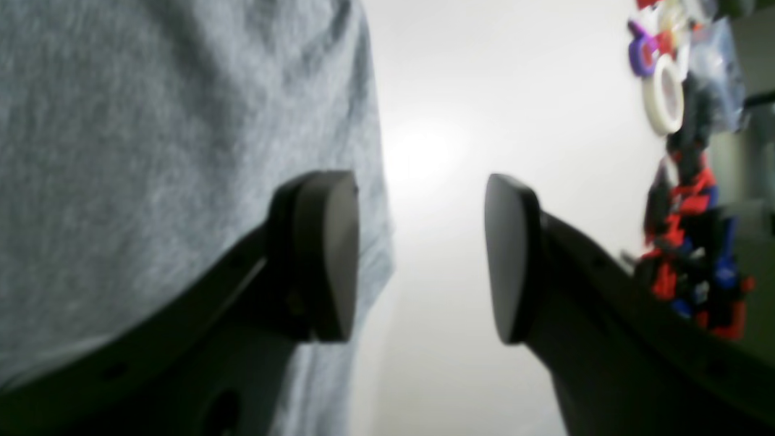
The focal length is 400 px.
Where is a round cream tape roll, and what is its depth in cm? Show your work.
Location: (662, 87)
Edges: (657, 60), (669, 133)
Span in pixels = √((669 − 657)² + (133 − 60)²) = 74 px
Real span ≈ 11.2 cm
Distance = focal length × real span ÷ span in pixels = 400 × 11.2 ÷ 74 = 60.5 cm
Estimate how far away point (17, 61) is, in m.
0.14
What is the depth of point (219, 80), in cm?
18.8
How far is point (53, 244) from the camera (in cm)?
14.3
